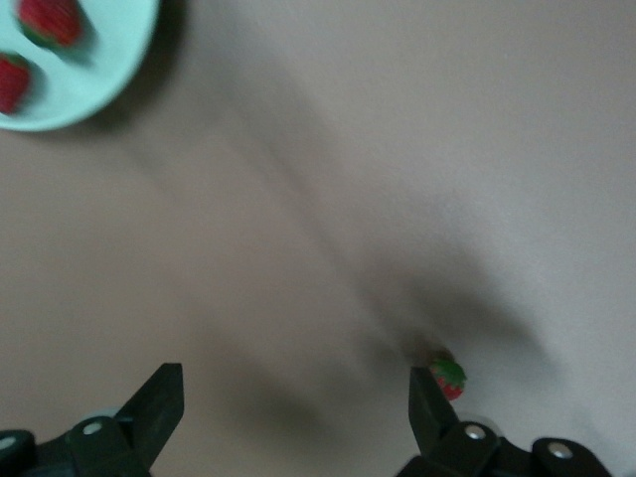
Q: Can you measure the point at 449,161 to the point at 328,346, in cm?
A: Approximately 17.2cm.
Q: Say how far the point at 557,295 is from the point at 541,199. I need it in cm.
A: Approximately 8.1cm.
Q: the point at 449,161 vs the point at 357,336, which is further away
A: The point at 357,336.
Q: camera to the point at 328,346 distance pls
I need it in cm.
A: Approximately 31.7cm.
Q: How far away does the point at 29,286 sit from the point where this was shot, in cm?
A: Approximately 31.1cm.
Q: Is the point at 557,295 more remote from the camera than the point at 608,150?
A: Yes.
Q: Checking: how far is the point at 541,199 from my camera right now, in cm?
A: Approximately 26.7cm.
